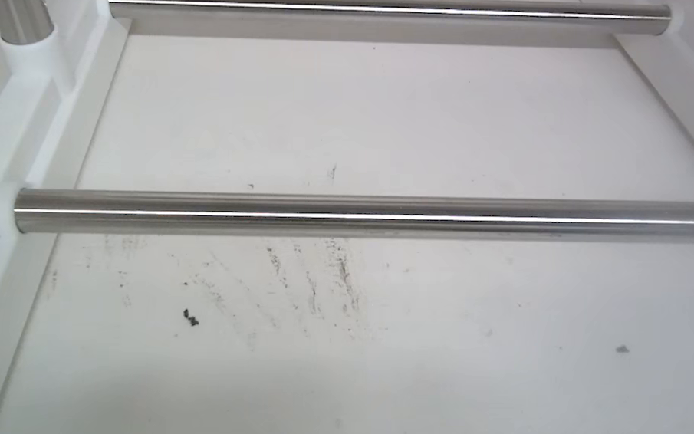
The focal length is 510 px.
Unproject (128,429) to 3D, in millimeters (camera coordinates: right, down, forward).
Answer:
(-77, 69, 172)

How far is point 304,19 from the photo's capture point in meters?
0.322

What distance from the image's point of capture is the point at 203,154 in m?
0.263

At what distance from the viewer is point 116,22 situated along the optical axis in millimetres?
294

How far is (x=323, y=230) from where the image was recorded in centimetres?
20.7

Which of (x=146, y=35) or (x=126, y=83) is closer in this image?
(x=126, y=83)

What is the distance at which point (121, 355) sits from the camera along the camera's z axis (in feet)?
0.616

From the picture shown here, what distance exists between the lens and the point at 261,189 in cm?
25.3

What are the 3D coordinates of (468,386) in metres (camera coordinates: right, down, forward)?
(0.044, 0.060, 0.202)

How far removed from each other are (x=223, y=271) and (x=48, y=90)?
4.40 inches

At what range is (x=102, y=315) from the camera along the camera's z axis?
0.645 feet

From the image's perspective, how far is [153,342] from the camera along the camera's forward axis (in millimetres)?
193

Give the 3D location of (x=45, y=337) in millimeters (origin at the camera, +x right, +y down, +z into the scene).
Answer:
(-118, 44, 187)

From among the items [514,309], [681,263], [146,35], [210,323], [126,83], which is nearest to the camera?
[210,323]

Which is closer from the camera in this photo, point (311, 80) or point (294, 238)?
point (294, 238)

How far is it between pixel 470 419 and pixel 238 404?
0.084 meters

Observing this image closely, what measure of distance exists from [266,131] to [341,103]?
0.164ft

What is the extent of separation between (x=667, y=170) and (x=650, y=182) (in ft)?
0.052

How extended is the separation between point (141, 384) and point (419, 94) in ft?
0.716

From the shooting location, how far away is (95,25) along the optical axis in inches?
10.88

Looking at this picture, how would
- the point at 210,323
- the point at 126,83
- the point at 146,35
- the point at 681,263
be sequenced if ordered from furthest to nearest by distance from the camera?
the point at 146,35 > the point at 126,83 > the point at 681,263 > the point at 210,323

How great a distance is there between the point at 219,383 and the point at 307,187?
0.340ft

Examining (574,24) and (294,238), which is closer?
(294,238)
